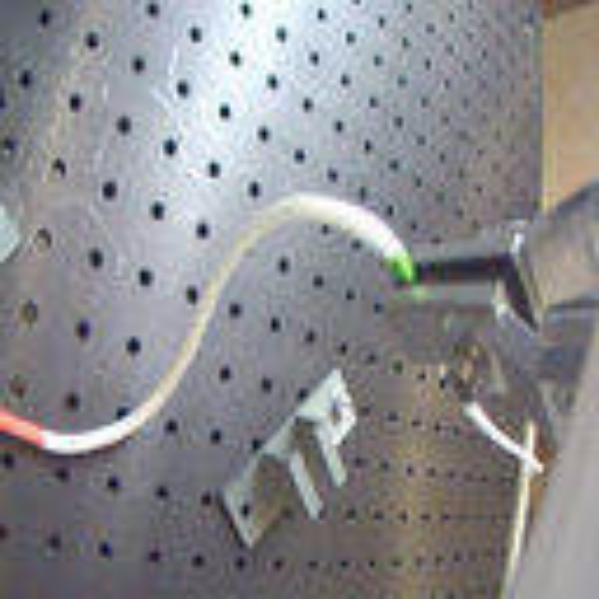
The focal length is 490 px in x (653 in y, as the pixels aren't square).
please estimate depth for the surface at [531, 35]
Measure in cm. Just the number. 45.8
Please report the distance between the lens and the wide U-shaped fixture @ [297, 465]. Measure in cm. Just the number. 23.7
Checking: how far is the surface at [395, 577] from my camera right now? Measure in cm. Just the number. 32.2
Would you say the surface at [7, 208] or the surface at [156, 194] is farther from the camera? surface at [156, 194]
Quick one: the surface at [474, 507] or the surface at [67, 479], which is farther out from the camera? surface at [474, 507]
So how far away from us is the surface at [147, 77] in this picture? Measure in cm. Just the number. 22.0
